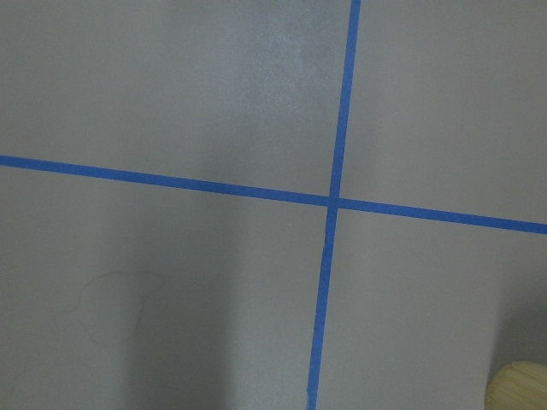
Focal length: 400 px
measured distance the point at (12, 221) to the point at (184, 361) (centimeters)	21.2
Distance (the point at (205, 360), the point at (438, 219)) (centimeters)	26.3
sensor-to-point at (12, 221) distance (centimeters)	37.8
viewer distance to the point at (343, 97) (centimeters)	40.2
